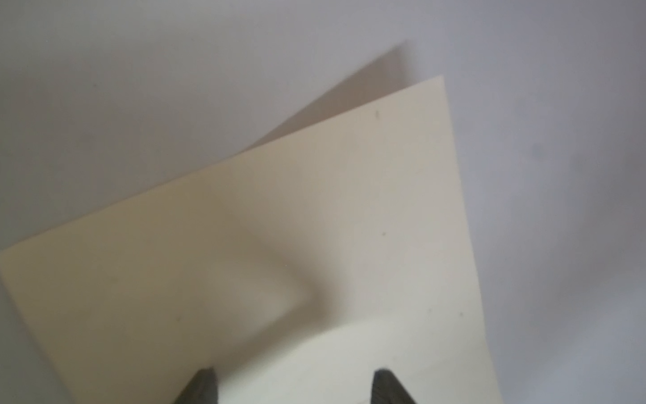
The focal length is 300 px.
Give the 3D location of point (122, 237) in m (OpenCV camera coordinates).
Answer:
(-0.056, 0.009, 0.078)

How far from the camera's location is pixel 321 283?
0.11 metres

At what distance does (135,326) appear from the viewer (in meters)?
0.08

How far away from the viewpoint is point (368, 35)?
0.347ft

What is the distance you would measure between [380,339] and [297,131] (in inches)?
3.30

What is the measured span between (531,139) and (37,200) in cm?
18.8

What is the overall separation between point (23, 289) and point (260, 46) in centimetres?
8.9

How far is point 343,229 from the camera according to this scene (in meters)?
0.11

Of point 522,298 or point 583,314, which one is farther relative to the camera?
point 583,314

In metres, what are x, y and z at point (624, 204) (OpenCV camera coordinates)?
(0.179, 0.002, 0.197)

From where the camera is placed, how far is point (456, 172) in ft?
0.43

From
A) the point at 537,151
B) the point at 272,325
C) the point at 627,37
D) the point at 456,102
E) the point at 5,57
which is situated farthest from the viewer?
the point at 627,37

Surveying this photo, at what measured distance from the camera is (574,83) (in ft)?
0.53

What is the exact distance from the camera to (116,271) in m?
0.08

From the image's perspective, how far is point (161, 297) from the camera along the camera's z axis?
84 millimetres

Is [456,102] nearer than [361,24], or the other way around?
[361,24]

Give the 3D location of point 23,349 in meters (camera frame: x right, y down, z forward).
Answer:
(-0.078, 0.036, 0.069)

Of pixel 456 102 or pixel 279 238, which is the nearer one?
pixel 279 238

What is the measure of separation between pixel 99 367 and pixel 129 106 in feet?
0.23

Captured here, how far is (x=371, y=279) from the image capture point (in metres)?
0.12

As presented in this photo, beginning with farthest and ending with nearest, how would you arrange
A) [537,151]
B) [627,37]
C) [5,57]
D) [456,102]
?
[627,37]
[537,151]
[456,102]
[5,57]

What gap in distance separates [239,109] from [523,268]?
152 millimetres
